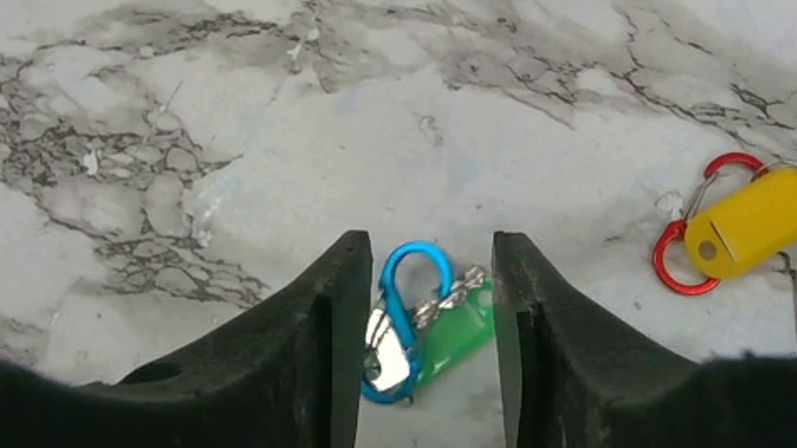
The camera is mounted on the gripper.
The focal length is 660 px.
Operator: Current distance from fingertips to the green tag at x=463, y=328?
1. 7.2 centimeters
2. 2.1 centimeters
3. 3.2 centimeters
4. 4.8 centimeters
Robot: 1.
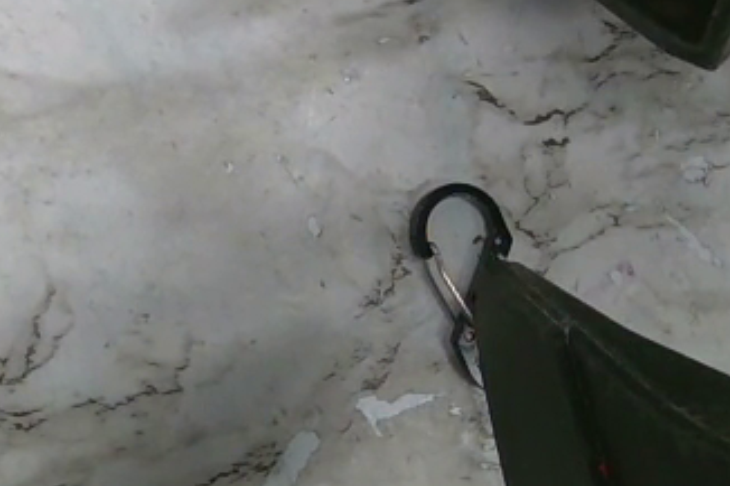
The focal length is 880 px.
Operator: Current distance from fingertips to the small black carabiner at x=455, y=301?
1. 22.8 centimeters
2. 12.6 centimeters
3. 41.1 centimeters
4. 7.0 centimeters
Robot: 4.
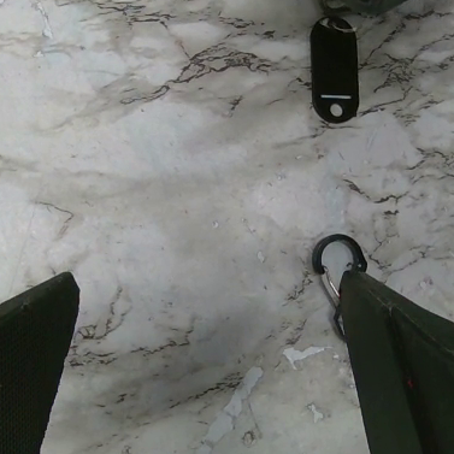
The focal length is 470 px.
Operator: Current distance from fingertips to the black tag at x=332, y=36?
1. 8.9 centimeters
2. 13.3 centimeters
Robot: 2.
